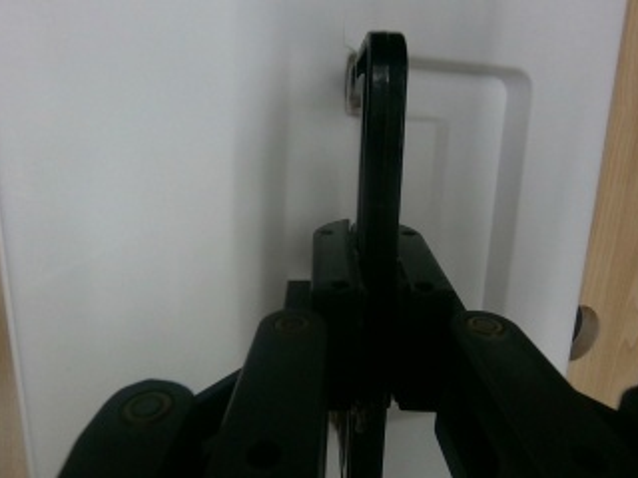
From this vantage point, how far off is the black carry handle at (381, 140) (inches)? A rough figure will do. 3
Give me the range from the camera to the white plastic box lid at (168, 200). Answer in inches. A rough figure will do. 6
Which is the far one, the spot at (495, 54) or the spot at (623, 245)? spot at (623, 245)
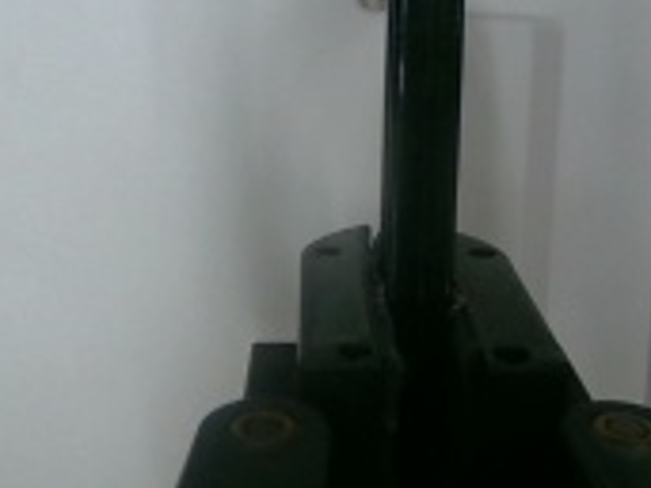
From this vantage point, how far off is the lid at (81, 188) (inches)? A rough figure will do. 7
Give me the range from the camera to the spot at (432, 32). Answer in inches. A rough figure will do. 3
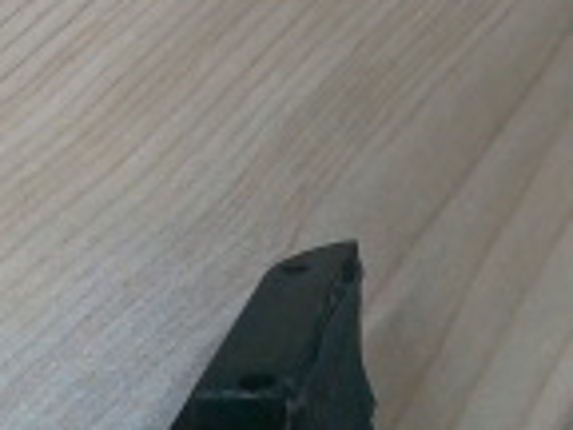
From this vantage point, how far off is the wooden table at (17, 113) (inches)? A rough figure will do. 5
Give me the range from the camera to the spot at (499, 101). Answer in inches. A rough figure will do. 5
